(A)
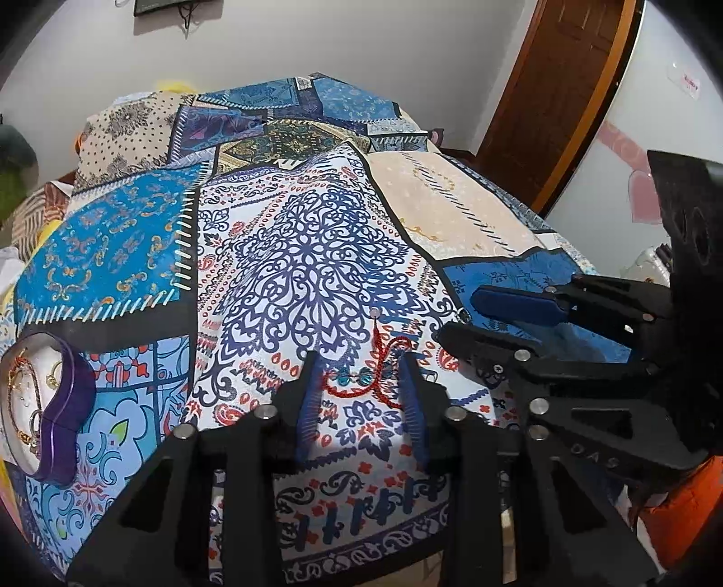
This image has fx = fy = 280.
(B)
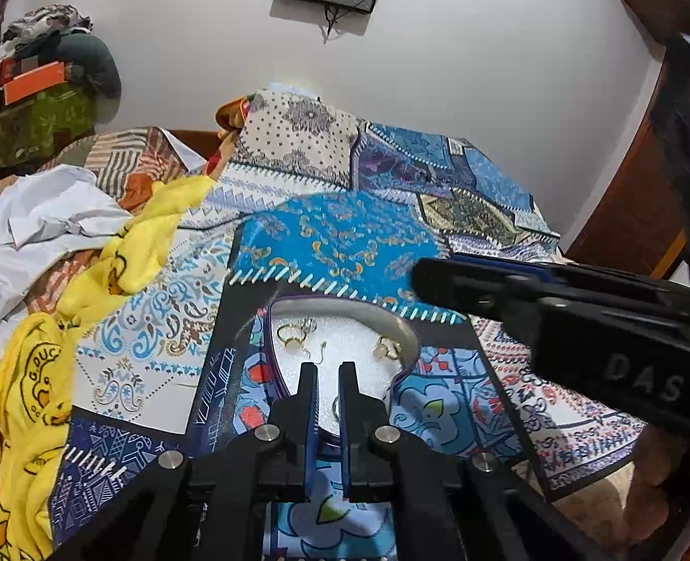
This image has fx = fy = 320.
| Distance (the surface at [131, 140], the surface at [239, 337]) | 864 millimeters. |
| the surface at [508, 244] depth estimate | 408 millimeters. |
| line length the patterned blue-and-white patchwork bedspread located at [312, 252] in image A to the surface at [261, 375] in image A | 72 millimeters. |
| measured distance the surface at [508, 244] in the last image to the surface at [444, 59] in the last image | 1247 millimeters. |
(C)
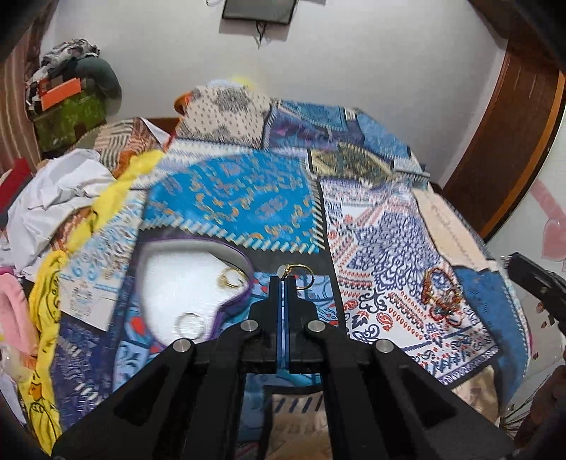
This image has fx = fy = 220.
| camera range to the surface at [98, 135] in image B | 682 millimeters. |
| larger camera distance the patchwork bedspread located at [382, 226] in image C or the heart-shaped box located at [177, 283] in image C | The patchwork bedspread. |
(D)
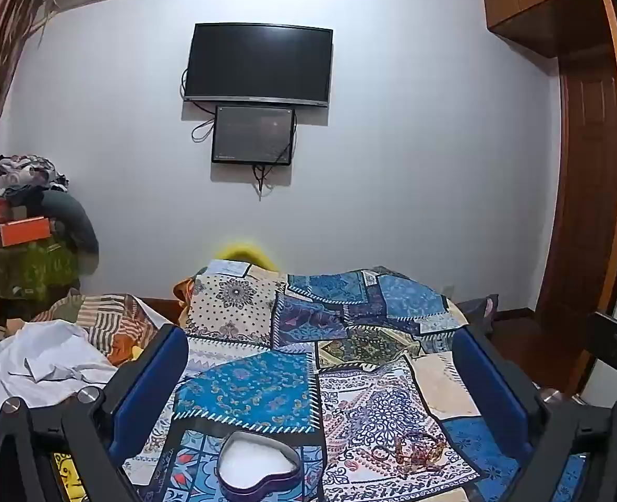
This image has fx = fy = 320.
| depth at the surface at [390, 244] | 1775 millimeters. |
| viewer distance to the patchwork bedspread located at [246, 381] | 505 millimeters. |
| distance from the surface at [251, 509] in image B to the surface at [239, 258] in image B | 222 millimeters. |
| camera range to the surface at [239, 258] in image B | 251 millimeters. |
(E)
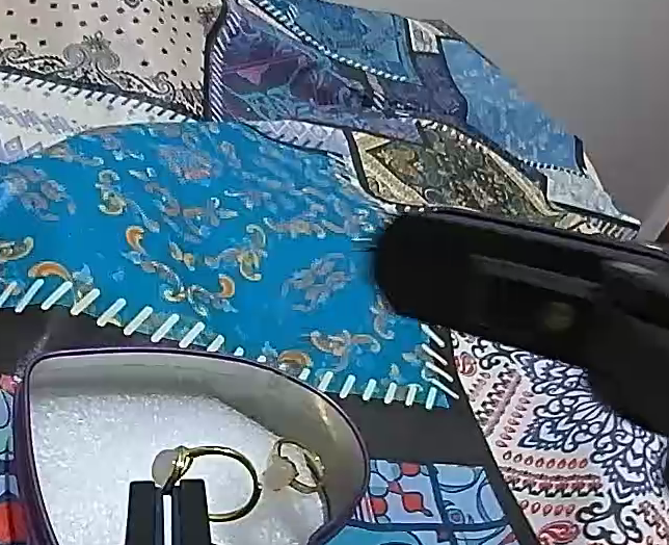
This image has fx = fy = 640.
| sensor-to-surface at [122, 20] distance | 499 millimeters. |
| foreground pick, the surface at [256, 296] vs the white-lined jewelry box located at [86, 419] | The white-lined jewelry box located at [86, 419]. |
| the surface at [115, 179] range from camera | 262 millimeters. |
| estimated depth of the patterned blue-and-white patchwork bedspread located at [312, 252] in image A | 149 millimeters. |
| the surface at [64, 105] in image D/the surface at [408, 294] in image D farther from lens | The surface at [64, 105] in image D. |
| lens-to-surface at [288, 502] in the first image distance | 76 millimeters. |
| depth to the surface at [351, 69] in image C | 1099 millimeters. |
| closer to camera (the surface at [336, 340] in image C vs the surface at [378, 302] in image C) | The surface at [336, 340] in image C. |
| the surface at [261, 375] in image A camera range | 108 millimeters. |
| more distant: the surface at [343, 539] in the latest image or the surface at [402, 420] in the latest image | The surface at [402, 420] in the latest image. |
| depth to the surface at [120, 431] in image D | 66 millimeters. |
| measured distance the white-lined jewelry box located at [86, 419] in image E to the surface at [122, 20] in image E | 441 millimeters. |
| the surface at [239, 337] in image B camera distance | 202 millimeters. |
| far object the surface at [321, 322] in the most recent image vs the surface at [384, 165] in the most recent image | The surface at [384, 165] in the most recent image. |
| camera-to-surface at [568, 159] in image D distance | 1620 millimeters. |
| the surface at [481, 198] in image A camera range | 289 millimeters. |
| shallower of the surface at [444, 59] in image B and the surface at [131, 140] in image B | The surface at [131, 140] in image B. |
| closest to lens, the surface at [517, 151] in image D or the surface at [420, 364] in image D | The surface at [420, 364] in image D. |
